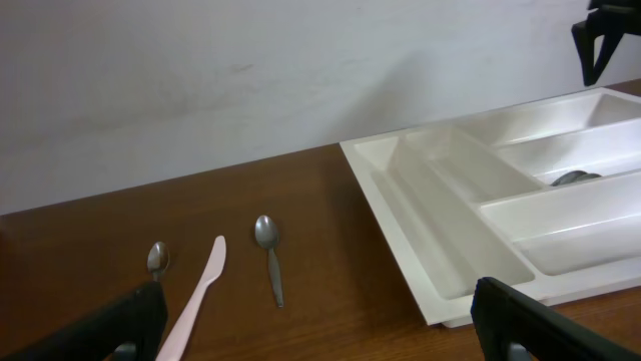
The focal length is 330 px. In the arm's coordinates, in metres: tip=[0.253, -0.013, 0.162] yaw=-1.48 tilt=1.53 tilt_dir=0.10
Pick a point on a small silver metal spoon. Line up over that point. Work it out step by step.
Small silver metal spoon: at (158, 254)
Where the gripper would land: below the image
Gap right in the image: about -0.230 m
Gap up in the image: about 0.236 m
Image right, in the arm's axes = (cos(yaw), sin(yaw)) = (cos(-1.48), sin(-1.48)) = (0.091, -0.996)
Image up, in the arm's axes = (-sin(yaw), cos(yaw)) = (0.996, 0.091)
Move = gap right * image right + gap up * image up = -0.230 * (0.091, -0.996) + 0.236 * (0.996, 0.091) = (0.214, 0.251) m
Target = tip + move = (0.253, -0.013) + (0.214, 0.251) = (0.467, 0.238) m
Distance to move = sqrt(0.214^2 + 0.251^2) = 0.330 m
Already lined up (within 0.02 m)? 0.330 >= 0.02, so no
